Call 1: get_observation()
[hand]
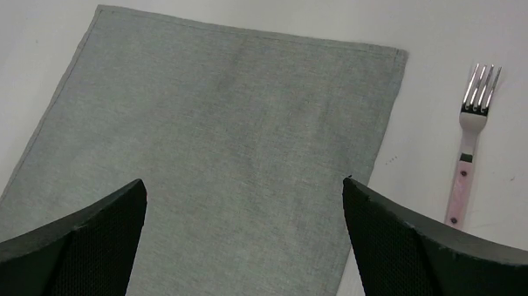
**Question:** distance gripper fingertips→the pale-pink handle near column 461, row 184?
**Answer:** 0.273 m

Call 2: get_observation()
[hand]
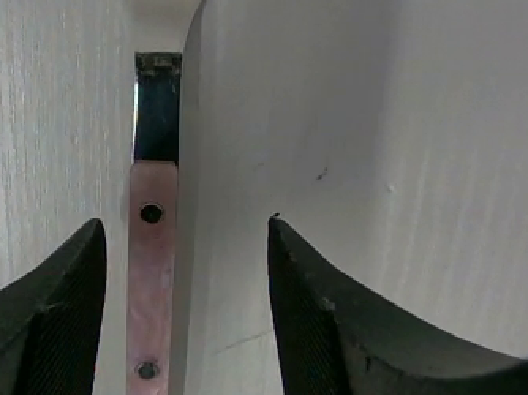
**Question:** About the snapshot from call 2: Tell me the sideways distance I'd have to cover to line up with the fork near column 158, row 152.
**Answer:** Left: 0.006 m

